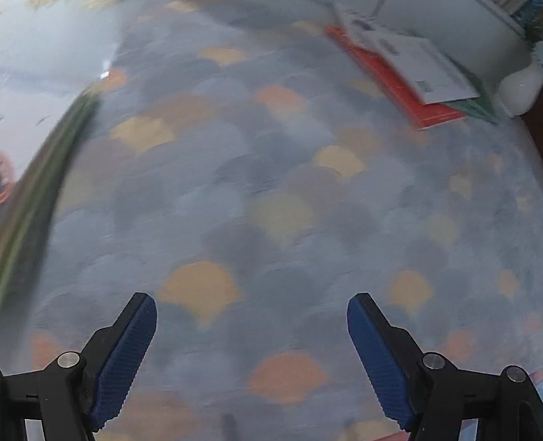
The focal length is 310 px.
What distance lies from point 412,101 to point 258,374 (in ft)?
1.281

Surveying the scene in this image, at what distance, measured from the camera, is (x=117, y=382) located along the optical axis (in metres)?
0.073

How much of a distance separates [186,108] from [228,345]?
21.0cm

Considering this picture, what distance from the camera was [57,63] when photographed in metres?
0.260

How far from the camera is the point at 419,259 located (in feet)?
0.930

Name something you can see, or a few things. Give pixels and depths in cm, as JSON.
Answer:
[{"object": "patterned tablecloth", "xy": [252, 191], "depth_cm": 25.8}]

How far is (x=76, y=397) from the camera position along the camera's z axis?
58mm

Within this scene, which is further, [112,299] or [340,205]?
[340,205]

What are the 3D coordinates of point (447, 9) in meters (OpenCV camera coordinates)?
(0.362, -0.415, 0.446)

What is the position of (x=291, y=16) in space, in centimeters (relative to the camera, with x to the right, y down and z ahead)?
(3.6, -31.3, 40.8)

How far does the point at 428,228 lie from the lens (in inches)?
11.92

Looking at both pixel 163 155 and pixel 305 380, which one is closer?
pixel 305 380

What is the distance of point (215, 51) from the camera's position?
12.65 inches

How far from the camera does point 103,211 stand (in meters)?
0.213

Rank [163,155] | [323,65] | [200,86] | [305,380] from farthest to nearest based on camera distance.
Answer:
[323,65], [200,86], [163,155], [305,380]

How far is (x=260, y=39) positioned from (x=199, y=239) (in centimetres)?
28.1

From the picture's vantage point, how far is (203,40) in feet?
1.068

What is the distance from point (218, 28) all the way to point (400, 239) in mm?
331
